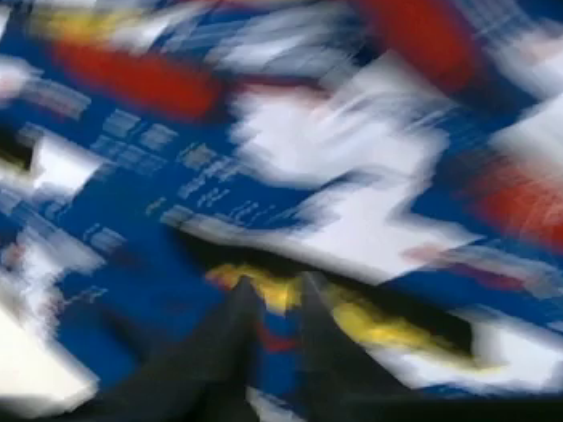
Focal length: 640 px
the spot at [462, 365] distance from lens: 21 centimetres.
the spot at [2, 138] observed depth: 27 centimetres.
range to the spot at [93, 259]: 26 centimetres.
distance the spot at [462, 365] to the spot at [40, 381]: 18 centimetres.
